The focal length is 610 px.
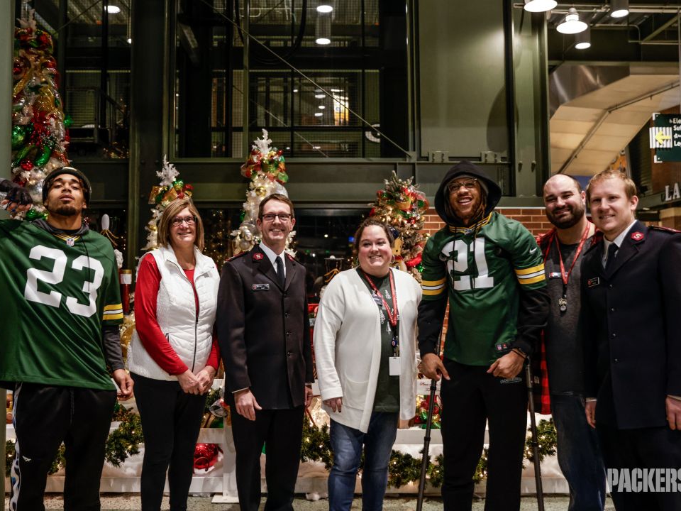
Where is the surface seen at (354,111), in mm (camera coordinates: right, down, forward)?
(188, -1974, 8336)

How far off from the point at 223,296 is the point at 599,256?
176 cm

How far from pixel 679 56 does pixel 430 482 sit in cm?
709

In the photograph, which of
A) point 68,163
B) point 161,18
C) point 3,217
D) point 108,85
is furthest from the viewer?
point 108,85

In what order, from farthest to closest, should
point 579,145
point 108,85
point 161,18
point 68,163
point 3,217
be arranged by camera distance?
1. point 579,145
2. point 108,85
3. point 161,18
4. point 68,163
5. point 3,217

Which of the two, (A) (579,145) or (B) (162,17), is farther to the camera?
(A) (579,145)

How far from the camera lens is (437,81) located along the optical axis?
7.30m

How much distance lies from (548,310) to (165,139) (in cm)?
559

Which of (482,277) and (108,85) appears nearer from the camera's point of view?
(482,277)

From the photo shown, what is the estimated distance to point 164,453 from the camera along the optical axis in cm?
291

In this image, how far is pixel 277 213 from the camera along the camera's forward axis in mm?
3030

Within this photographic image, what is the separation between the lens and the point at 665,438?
2.39 m

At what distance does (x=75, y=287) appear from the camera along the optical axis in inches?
101

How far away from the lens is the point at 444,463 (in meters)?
2.84

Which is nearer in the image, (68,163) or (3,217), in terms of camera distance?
(3,217)

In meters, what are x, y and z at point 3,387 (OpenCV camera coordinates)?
(-1.42, 0.56, 2.52)

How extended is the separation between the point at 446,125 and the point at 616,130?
5.14m

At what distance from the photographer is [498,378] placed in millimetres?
2804

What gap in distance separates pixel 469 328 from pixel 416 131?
15.7 feet

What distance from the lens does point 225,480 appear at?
3927mm

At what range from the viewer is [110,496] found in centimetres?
394

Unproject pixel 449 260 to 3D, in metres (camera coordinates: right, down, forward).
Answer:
(0.53, 0.03, 2.95)

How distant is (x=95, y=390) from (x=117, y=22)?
8240 millimetres
